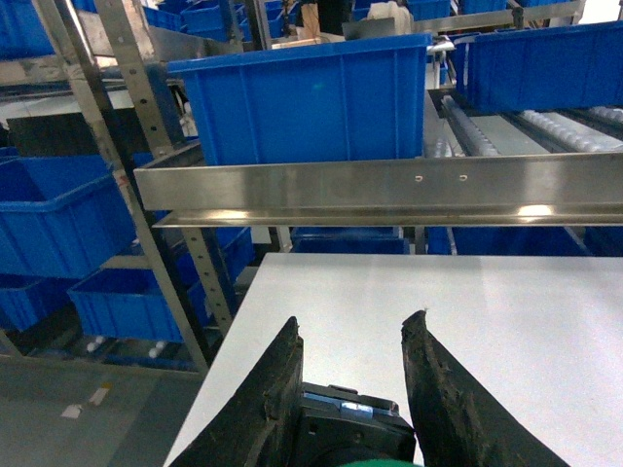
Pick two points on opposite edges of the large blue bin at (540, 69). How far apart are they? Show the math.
Actual span ≈ 17.4 cm
Edge pixels: (537, 29), (544, 109)
Span in the image = √((544 − 537)² + (109 − 29)²) = 80 px
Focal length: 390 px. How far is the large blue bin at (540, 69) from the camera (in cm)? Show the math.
Distance from the camera = focal length × actual span ÷ span in the image = 390 × 17.4 ÷ 80 = 84.8 cm
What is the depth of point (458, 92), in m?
1.12
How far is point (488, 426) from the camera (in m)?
0.07
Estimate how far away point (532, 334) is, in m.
0.48
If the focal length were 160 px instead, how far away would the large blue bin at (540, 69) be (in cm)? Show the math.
Distance from the camera = focal length × actual span ÷ span in the image = 160 × 17.4 ÷ 80 = 34.8 cm
